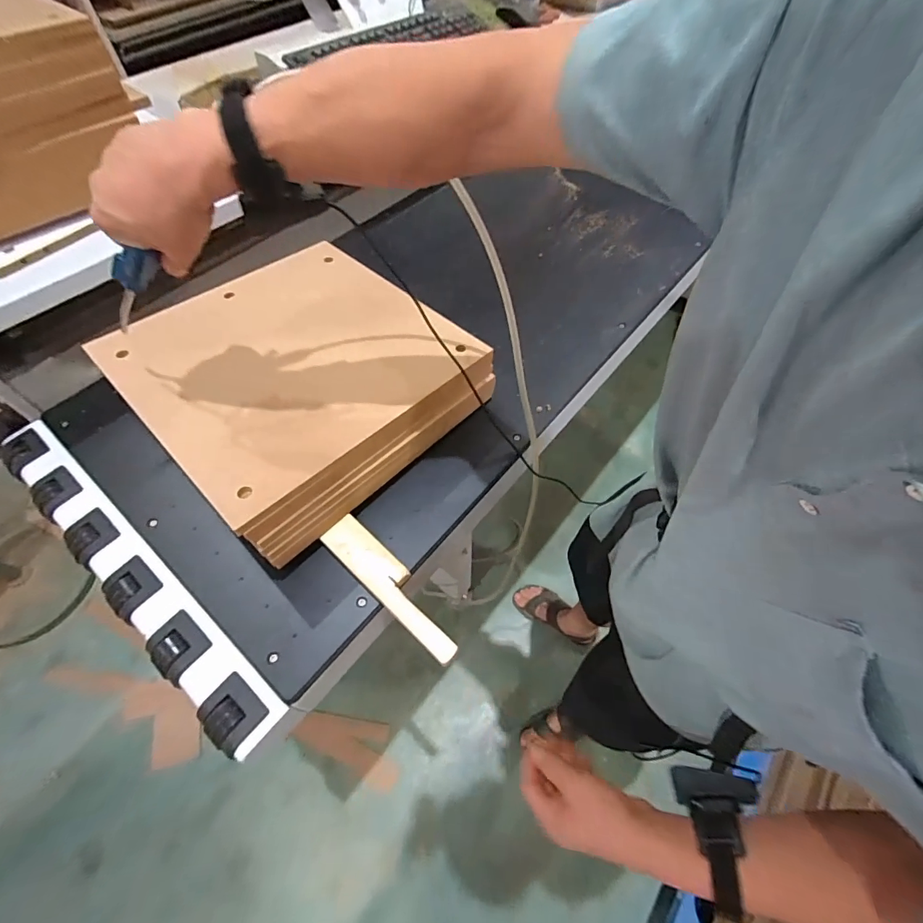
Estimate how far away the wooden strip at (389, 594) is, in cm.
50.5
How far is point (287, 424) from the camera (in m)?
0.55
